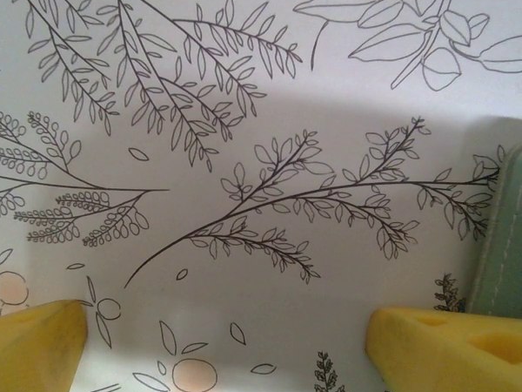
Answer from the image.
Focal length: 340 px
Query: How far off are the gripper fingertips from the card holder seen at column 498, row 239, in centimetres? Roughly is fine. Write numbers in words.
Result: six centimetres
